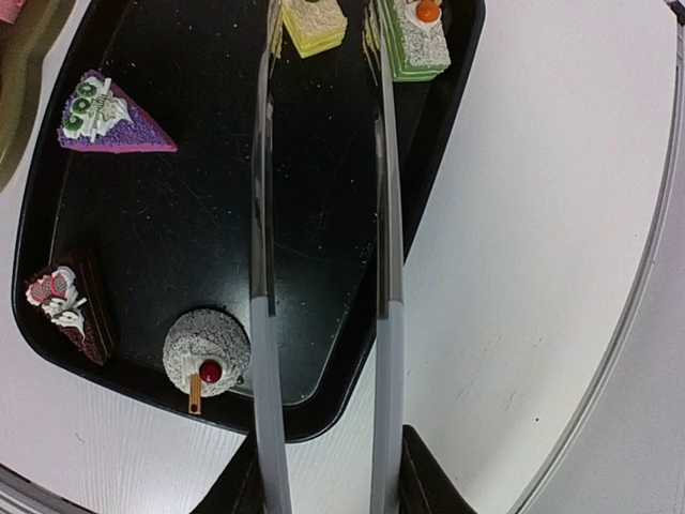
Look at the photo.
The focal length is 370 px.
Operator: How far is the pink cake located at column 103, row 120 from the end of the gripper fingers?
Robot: 189 millimeters
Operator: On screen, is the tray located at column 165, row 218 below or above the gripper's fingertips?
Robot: Above
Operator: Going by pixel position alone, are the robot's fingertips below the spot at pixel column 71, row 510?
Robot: No
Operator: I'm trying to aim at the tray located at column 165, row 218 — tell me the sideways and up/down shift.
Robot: Left 103 millimeters, up 16 millimeters
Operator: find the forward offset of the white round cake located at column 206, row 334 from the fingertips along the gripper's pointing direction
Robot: 101 millimeters
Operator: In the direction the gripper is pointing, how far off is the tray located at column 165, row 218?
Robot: 141 millimeters
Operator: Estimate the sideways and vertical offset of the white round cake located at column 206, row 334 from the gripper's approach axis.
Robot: Left 73 millimeters, down 41 millimeters
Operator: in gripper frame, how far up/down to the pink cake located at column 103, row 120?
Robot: Up 82 millimeters
